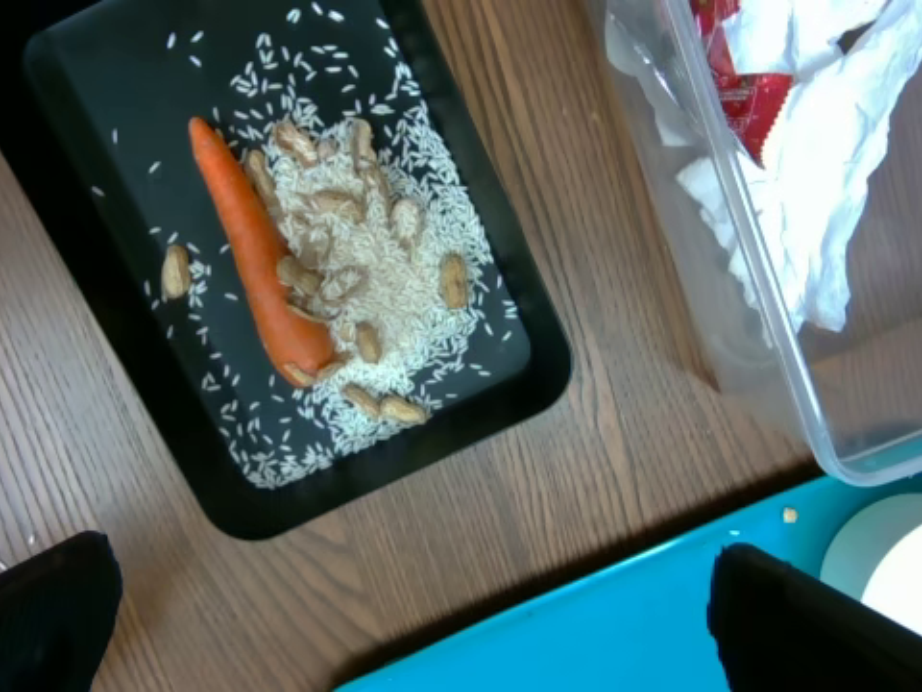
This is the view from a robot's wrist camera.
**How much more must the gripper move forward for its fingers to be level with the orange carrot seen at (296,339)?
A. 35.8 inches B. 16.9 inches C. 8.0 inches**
C

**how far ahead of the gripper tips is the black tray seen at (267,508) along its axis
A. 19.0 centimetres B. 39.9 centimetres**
A

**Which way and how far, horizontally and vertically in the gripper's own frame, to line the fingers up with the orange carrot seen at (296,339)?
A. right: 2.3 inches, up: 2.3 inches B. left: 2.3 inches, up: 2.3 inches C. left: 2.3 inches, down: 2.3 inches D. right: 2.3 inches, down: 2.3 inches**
C

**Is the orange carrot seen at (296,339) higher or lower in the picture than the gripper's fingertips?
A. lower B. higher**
B

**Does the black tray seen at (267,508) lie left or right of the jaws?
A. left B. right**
A

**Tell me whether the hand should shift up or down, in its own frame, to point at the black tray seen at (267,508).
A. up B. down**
B

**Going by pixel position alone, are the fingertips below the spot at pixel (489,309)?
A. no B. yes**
B

